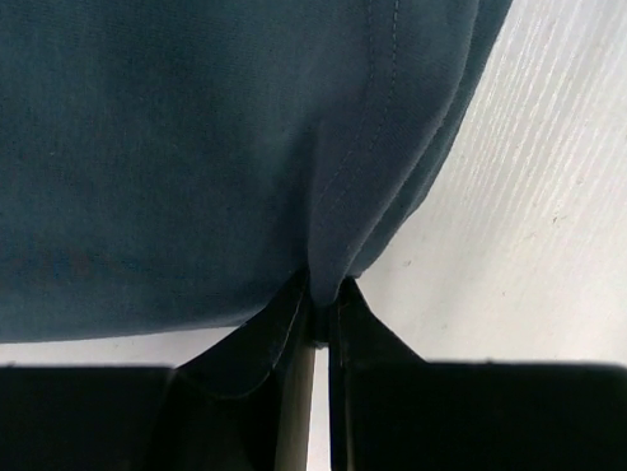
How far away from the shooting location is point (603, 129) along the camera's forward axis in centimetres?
14.9

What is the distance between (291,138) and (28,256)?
0.073 m

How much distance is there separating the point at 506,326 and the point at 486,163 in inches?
2.90

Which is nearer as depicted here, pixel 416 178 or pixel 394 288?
pixel 416 178

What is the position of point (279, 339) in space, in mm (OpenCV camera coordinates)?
(-6, 20, 96)

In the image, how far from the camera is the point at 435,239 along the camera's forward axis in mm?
156

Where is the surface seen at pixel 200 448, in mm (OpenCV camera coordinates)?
(-11, 21, 49)

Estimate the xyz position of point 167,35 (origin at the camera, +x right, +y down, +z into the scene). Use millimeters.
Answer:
(-32, -44, 111)

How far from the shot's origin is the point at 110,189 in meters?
0.125

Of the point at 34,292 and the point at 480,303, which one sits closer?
the point at 34,292

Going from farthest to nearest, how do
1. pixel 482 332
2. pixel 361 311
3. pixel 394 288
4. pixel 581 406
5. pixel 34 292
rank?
pixel 482 332 > pixel 394 288 > pixel 34 292 > pixel 361 311 > pixel 581 406

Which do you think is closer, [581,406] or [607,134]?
[581,406]

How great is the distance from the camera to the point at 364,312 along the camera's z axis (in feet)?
0.358

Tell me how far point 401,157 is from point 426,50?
2.7cm

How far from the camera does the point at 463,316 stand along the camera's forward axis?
0.583 ft

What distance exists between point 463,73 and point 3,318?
0.454 feet

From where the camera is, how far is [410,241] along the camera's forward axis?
0.154 m

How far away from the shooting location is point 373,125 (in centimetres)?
12.7

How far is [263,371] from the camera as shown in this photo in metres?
0.079

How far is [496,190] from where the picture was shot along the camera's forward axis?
15.2 cm

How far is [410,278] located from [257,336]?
3.11 inches

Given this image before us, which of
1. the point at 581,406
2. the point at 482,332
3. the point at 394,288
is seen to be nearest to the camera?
the point at 581,406

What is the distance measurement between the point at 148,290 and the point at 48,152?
0.045 m
